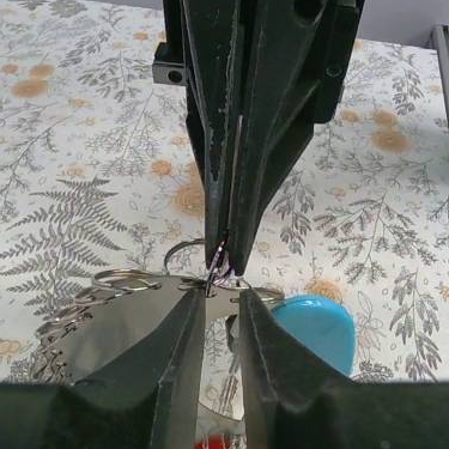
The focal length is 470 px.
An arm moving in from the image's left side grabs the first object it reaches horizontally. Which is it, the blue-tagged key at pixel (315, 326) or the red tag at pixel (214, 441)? The red tag.
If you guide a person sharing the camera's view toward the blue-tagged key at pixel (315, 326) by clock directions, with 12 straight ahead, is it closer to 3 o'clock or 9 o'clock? 3 o'clock.
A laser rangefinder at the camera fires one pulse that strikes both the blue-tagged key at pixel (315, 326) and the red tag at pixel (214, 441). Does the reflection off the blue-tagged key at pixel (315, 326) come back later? No.
